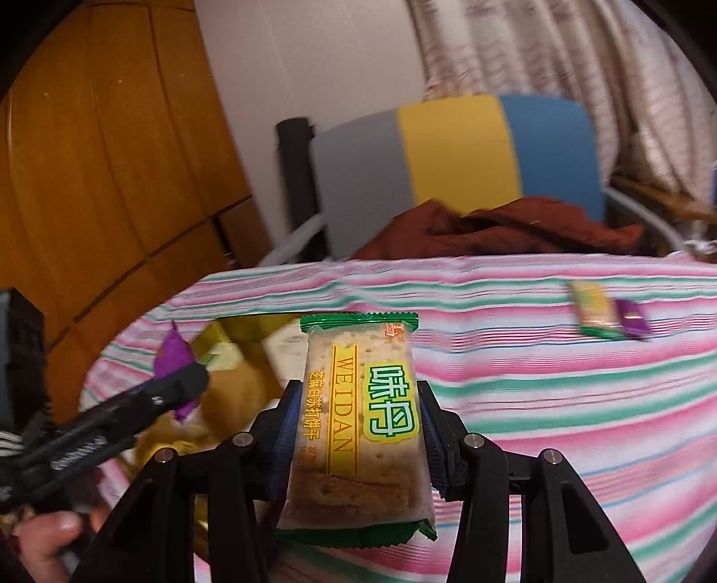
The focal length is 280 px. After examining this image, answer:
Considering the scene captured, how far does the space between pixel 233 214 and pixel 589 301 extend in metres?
1.370

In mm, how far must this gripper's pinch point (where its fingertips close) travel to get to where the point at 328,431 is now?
37

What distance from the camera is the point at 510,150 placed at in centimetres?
69.5

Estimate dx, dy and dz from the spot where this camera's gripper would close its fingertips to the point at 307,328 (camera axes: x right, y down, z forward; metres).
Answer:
(-0.026, -0.029, 0.010)

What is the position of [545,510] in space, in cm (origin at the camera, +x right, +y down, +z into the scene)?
(4.9, 5.1, 4.5)

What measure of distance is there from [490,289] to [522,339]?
0.340ft

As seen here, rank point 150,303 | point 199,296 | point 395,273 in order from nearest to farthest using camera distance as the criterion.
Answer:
1. point 395,273
2. point 199,296
3. point 150,303

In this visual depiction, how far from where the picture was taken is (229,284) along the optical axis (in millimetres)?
659

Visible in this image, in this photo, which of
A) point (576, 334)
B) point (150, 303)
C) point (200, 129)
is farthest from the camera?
point (200, 129)

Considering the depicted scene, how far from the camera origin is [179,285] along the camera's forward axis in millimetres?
924

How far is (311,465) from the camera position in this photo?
8.5 centimetres

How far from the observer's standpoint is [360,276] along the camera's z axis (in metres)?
0.465

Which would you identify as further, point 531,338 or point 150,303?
point 150,303

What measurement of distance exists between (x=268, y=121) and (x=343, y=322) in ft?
4.649

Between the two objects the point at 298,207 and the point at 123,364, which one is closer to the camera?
the point at 123,364

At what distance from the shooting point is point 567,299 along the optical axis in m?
0.278

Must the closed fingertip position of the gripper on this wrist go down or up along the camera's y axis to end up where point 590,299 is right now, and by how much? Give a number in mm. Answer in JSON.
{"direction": "up", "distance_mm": 53}

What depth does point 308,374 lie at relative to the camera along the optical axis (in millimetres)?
115

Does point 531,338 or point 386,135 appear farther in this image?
point 386,135

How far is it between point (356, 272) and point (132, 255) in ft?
2.704

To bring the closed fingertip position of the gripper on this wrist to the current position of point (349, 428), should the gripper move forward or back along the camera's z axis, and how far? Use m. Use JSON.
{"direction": "back", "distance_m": 0.035}

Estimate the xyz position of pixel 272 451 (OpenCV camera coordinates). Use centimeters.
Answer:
(-2.6, 4.3, 7.6)

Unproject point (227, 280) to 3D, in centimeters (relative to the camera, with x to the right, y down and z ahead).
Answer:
(-34.8, -8.9, 68.3)

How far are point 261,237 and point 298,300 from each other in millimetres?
1104

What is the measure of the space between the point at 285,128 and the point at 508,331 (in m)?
1.201

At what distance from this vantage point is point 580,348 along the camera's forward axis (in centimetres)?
21.5

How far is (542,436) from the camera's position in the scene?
166 millimetres
